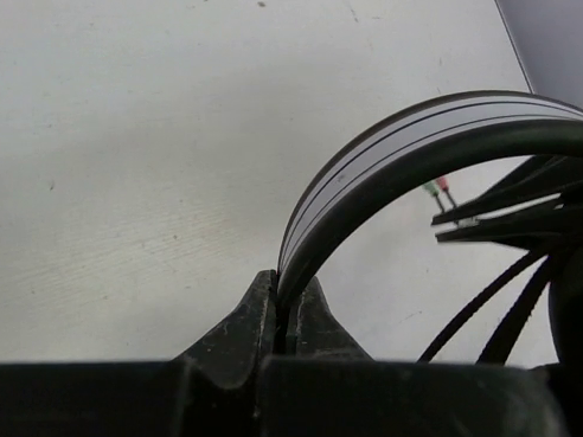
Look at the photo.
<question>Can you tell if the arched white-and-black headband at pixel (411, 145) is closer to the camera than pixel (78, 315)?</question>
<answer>yes</answer>
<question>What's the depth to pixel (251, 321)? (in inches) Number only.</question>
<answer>4.0</answer>
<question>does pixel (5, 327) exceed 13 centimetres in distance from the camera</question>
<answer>yes</answer>
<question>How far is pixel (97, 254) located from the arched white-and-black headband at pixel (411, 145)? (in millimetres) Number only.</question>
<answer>275</answer>
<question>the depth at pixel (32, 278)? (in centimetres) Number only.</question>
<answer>29.9</answer>
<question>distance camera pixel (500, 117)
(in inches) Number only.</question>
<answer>3.8</answer>
